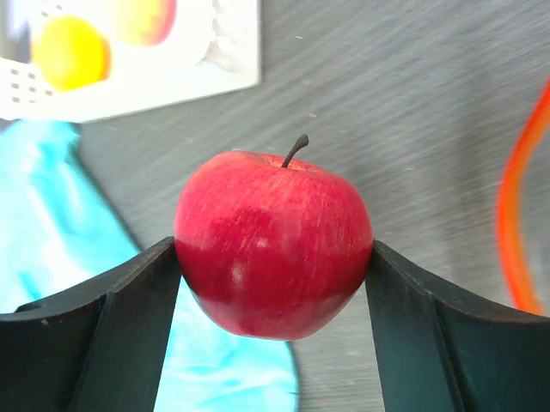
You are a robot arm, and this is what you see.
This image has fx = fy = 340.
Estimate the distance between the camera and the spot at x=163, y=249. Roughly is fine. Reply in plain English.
Its depth is about 13 centimeters.
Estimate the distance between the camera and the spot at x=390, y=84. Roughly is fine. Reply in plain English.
Its depth is about 23 centimeters.
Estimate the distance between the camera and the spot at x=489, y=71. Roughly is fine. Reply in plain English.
Its depth is about 20 centimeters.
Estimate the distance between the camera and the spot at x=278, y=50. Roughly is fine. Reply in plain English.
Its depth is about 27 centimeters.
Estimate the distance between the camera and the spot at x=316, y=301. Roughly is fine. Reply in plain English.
Its depth is about 11 centimeters.
